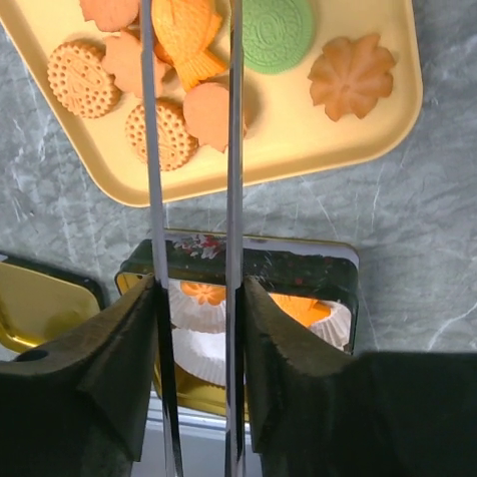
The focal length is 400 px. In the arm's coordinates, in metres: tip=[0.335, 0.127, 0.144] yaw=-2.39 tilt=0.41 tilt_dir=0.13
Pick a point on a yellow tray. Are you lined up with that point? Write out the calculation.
Yellow tray: pixel (292, 140)
Where the gripper would land: (275, 147)
Offset right in the image ≈ 0.010 m
Offset up in the image ≈ 0.006 m
Image right, in the arm's axes = (cos(yaw), sin(yaw)) = (cos(-2.39), sin(-2.39)) = (-0.731, -0.683)
Image up, in the arm's axes = (-sin(yaw), cos(yaw)) = (0.683, -0.731)
Move = offset right × image right + offset up × image up = 0.010 × (-0.731, -0.683) + 0.006 × (0.683, -0.731) = (-0.003, -0.011) m
New position = tip + move = (0.335, 0.127) + (-0.003, -0.011) = (0.332, 0.116) m
Distance to move = √((-0.003)² + (-0.011)²) = 0.011 m
Lined up (within 0.02 m)? 0.011 < 0.02, so yes
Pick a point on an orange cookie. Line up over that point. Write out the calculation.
Orange cookie: pixel (82, 86)
Where the gripper would land: (275, 147)
Offset right in the image ≈ -0.125 m
Offset up in the image ≈ 0.030 m
Image right, in the arm's axes = (cos(yaw), sin(yaw)) = (cos(-2.39), sin(-2.39)) = (-0.731, -0.683)
Image up, in the arm's axes = (-sin(yaw), cos(yaw)) = (0.683, -0.731)
Move = offset right × image right + offset up × image up = -0.125 × (-0.731, -0.683) + 0.030 × (0.683, -0.731) = (0.112, 0.063) m
New position = tip + move = (0.335, 0.127) + (0.112, 0.063) = (0.447, 0.190) m
Distance to move = √(0.112² + 0.063²) = 0.129 m
Lined up before the move (within 0.02 m)? 0.129 ≥ 0.02, so no
